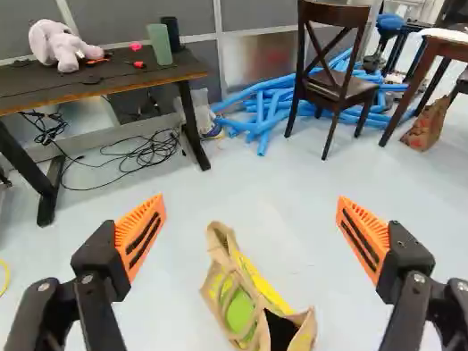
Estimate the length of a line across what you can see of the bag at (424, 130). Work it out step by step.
Physical size ≈ 45.5 cm
Opposite edges: (412, 147), (448, 101)
Size in the image = √((448 - 412)² + (147 - 101)²) = 58 px
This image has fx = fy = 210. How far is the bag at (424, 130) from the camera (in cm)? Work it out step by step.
Distance from the camera = focal length × physical size / size in the image = 210 × 45.5 / 58 = 164.7 cm
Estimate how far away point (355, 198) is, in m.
1.268
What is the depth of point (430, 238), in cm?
107.7
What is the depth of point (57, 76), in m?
0.944
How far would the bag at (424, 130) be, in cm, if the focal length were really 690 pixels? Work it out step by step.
Distance from the camera = focal length × physical size / size in the image = 690 × 45.5 / 58 = 541.3 cm
